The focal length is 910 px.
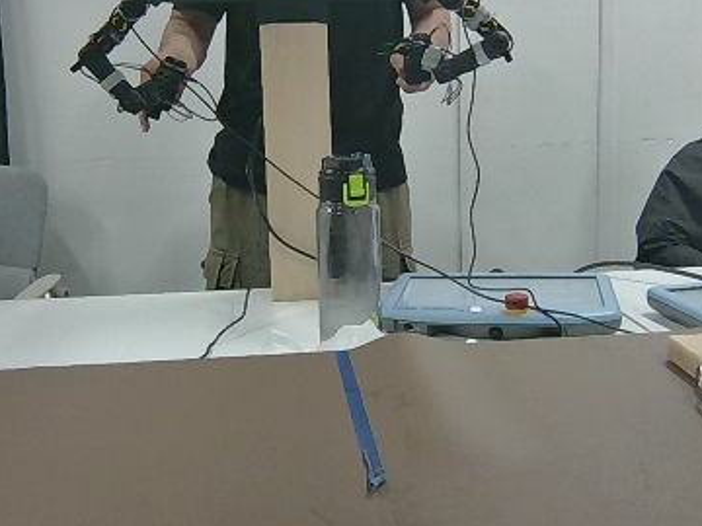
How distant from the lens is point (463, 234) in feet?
8.88

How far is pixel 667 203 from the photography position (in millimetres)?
1924

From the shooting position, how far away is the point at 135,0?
129.5 centimetres

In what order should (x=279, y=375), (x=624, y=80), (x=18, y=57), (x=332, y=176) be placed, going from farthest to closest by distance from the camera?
(x=624, y=80), (x=18, y=57), (x=332, y=176), (x=279, y=375)

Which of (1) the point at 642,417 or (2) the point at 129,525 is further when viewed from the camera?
(1) the point at 642,417

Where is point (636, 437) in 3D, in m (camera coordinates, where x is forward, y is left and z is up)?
(0.531, -0.167, -0.102)

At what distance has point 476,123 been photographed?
8.676ft

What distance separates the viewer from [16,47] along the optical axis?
247.0 cm

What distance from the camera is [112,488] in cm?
48.8

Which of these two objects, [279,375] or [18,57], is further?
[18,57]

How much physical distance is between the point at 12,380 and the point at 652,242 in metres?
1.51

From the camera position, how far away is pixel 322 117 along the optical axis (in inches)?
50.62

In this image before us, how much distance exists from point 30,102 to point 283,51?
147.9 cm

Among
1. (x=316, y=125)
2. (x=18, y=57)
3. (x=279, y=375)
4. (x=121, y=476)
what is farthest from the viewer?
(x=18, y=57)

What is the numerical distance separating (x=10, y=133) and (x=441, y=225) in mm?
1247

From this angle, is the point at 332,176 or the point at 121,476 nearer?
the point at 121,476

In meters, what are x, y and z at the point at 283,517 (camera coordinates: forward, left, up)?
(0.450, 0.033, -0.124)

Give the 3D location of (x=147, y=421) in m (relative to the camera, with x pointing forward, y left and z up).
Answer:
(0.583, 0.129, -0.100)

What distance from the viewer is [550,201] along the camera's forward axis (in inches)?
106.89

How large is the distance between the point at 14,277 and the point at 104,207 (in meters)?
0.43

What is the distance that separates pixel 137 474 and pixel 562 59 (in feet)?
7.75

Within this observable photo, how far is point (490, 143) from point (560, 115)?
0.23 m

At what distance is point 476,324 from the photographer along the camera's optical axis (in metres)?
1.09
